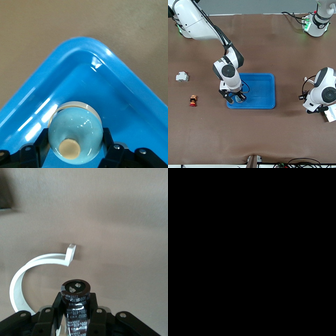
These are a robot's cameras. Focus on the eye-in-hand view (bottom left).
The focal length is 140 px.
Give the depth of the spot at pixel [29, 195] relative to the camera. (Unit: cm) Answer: 18.5 centimeters
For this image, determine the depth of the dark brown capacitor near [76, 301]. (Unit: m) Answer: 0.126 meters
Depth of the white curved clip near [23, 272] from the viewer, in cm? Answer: 20.8 centimeters
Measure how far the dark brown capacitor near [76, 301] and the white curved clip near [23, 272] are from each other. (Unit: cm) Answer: 12.0 centimeters
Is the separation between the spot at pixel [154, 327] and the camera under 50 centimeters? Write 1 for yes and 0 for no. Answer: 1
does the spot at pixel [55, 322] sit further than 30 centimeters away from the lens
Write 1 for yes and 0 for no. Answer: 0
